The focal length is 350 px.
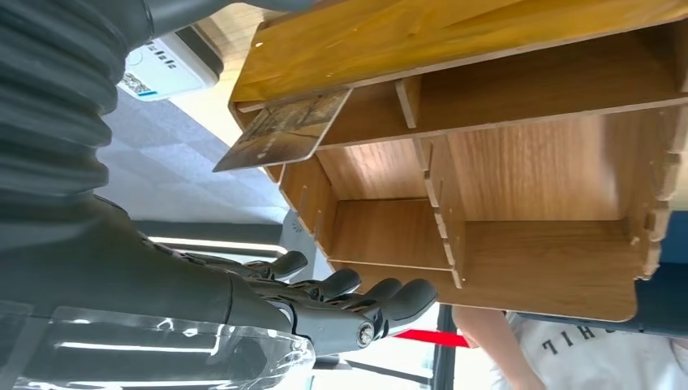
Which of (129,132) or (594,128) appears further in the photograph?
(129,132)

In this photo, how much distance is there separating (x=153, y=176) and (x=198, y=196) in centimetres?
40.6

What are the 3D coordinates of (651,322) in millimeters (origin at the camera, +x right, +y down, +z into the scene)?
(263, 105, 295)

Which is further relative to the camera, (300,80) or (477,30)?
(300,80)

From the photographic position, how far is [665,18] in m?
0.100

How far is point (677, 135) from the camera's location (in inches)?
4.84

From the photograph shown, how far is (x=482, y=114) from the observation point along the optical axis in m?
0.147

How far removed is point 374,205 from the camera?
0.265 metres

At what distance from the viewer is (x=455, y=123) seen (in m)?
0.152

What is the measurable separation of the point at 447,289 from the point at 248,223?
11.119ft

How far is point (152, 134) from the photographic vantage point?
2.142 m

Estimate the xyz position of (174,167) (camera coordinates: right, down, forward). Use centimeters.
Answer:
(-125.0, -23.4, 258.1)

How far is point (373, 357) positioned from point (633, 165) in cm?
369.2

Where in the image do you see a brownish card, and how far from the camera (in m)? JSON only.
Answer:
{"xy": [285, 131], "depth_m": 0.150}

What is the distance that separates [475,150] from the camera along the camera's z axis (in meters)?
0.209

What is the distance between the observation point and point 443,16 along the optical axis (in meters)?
0.139

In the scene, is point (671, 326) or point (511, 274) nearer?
point (511, 274)

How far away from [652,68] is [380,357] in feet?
12.245
